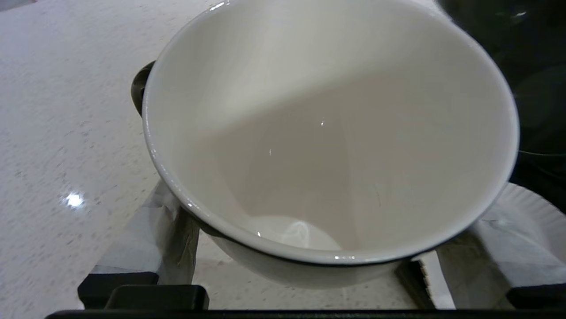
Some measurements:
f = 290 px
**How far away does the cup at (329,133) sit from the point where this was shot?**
137 mm

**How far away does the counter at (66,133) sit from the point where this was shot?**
268 mm

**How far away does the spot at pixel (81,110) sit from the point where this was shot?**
282 mm

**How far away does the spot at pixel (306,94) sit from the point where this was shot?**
129 mm

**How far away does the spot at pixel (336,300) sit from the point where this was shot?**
184 mm

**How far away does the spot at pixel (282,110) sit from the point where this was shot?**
132 mm

